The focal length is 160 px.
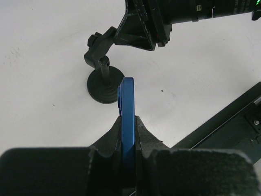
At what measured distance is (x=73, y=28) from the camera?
496 millimetres

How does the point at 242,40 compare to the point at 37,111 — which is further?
the point at 242,40

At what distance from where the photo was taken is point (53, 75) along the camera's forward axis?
452mm

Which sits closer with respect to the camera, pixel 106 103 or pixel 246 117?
pixel 106 103

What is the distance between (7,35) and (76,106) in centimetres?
30.1

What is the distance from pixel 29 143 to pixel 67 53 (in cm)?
26.6

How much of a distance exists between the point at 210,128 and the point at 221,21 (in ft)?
1.267

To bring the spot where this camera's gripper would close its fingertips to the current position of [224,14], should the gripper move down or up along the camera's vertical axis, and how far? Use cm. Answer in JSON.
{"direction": "up", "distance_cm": 11.2}

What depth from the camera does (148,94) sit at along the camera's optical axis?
46.7 centimetres

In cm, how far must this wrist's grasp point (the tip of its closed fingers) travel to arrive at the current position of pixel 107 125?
29.5

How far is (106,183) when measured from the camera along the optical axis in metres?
0.056

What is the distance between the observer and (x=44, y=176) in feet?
0.101

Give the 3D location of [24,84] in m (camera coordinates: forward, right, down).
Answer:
(0.437, -0.295, -0.044)

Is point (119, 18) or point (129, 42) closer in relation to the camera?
point (129, 42)

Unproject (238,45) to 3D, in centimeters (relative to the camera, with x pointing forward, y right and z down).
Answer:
(54.5, 36.9, -18.8)

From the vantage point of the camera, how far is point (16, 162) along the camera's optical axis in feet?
0.106

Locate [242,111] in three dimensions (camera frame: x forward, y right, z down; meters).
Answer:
(0.481, 0.336, 0.031)

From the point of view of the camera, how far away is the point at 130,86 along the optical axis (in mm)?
106

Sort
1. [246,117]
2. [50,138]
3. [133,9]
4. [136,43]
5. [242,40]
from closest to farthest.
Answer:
[133,9]
[136,43]
[50,138]
[246,117]
[242,40]

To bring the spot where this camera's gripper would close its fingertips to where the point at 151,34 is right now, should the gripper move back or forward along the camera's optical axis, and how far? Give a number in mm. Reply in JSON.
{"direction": "forward", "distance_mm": 71}

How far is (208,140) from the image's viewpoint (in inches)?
17.65

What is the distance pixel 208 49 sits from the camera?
528mm

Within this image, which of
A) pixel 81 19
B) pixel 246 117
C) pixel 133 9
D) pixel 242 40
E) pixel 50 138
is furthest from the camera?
pixel 242 40

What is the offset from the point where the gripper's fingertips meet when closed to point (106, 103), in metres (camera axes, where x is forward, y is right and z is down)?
(0.294, -0.068, -0.010)

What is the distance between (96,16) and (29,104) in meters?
0.335

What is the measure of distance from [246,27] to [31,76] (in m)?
0.731

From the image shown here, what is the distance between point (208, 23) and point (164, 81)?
0.282 meters
